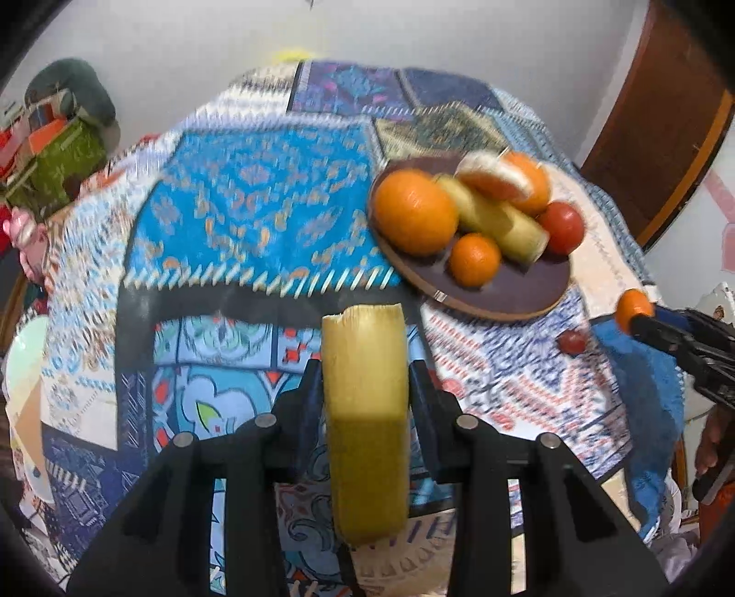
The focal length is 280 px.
The patchwork tablecloth located at (257,216) — depth? Round it. Reply in plain English. -> 8 inches.
Measure the spot at pixel (586,372) to the patchwork tablecloth located at (257,216), straight line. Round it. Reply in plain English. -> roughly 12 inches
Next: the spot at pixel (185,121) or the spot at pixel (188,243), which is closer to the camera? Reply in plain English. -> the spot at pixel (188,243)
How far away from the viewer does the spot at pixel (586,372) sit? Round it. Reply in plain English. -> The depth is 7 inches.
In this picture, how far from the camera is the spot at pixel (394,286)? Round it. Reply in plain English. -> 8 inches.
How much distance separates the camera from the spot at pixel (261,276)? Round it. Reply in plain English. -> I'd say 7 inches.
